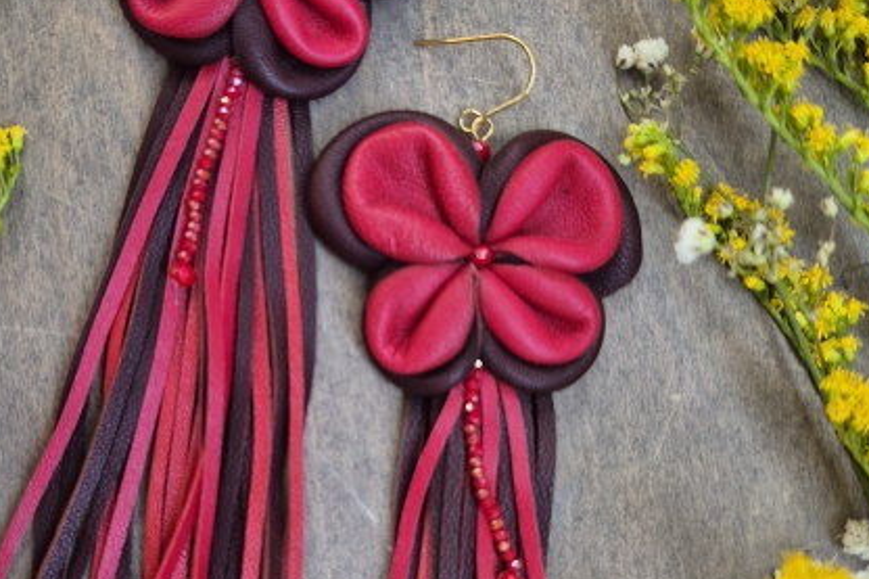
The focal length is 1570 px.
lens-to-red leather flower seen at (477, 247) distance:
23.4 cm
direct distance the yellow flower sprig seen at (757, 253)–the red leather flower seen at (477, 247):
4.1 cm
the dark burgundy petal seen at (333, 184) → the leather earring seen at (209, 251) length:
2.1 cm
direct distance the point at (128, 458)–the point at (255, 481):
1.9 cm
